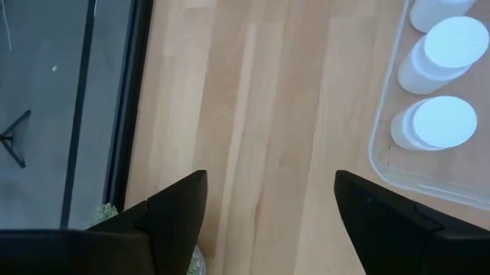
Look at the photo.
Does the white bottle at (452, 46) lie more than 0.25 metres away from the gripper's fingertips in a direct line?
(a) No
(b) Yes
a
Considering only the image, should the round cap at (445, 121) be slid left or right to align with the gripper?
(a) left
(b) right
a
If someone slid the round cap at (445, 121) over to the white bottle at (452, 46), would it travel up or down in the frame?
(a) down
(b) up
b
